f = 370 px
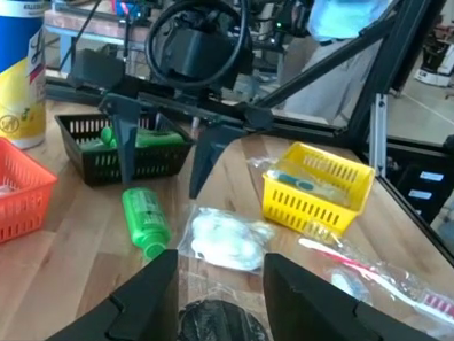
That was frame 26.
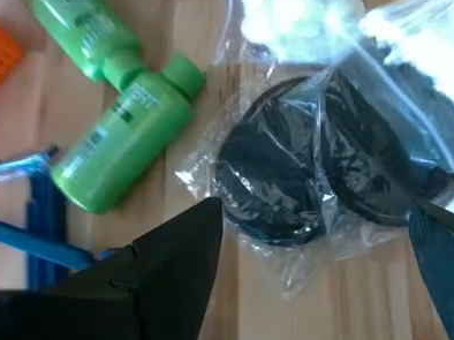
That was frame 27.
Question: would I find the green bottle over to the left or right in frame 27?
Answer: left

